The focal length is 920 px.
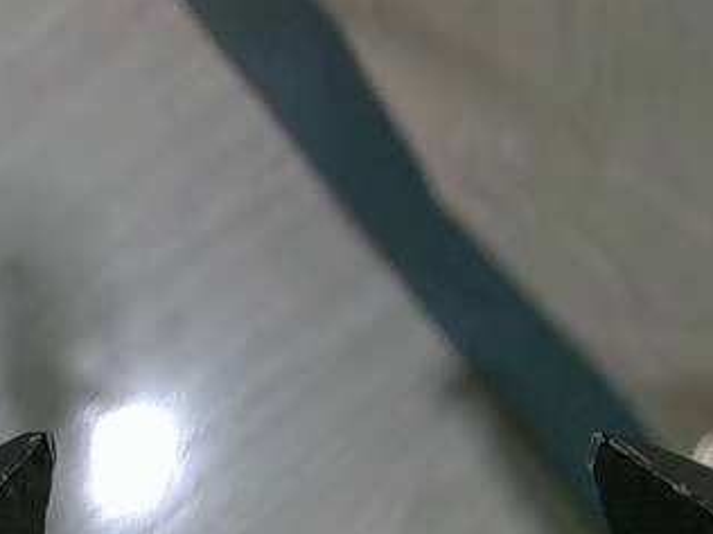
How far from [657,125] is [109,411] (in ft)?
1.481

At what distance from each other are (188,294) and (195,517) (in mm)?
174

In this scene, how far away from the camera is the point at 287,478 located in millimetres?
698

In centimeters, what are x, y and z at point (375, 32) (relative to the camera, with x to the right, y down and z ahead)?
(0.8, -11.5, 46.4)

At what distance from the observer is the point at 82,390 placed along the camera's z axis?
668mm

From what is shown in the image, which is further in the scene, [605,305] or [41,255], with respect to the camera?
[41,255]

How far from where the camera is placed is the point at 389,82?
0.482 meters

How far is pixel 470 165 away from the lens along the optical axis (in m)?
0.464

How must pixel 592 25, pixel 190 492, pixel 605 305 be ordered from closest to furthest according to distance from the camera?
pixel 592 25, pixel 605 305, pixel 190 492

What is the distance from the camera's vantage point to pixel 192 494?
67.3cm

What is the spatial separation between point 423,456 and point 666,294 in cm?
35.3

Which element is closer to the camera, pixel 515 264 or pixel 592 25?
pixel 592 25

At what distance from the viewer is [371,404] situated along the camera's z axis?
29.11 inches

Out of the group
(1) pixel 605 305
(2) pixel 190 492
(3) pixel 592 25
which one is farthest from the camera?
(2) pixel 190 492

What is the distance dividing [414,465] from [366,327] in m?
0.118

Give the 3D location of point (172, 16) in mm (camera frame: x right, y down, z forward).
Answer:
(-150, -203, 746)

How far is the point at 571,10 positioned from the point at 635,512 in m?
0.301

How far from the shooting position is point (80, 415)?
0.662 metres

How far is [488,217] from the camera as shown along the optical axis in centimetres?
47.9

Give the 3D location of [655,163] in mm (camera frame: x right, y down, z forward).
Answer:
(120, -41, 391)

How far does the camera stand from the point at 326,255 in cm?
75.0

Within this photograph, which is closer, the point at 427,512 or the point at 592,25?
the point at 592,25

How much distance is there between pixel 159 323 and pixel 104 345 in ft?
0.150
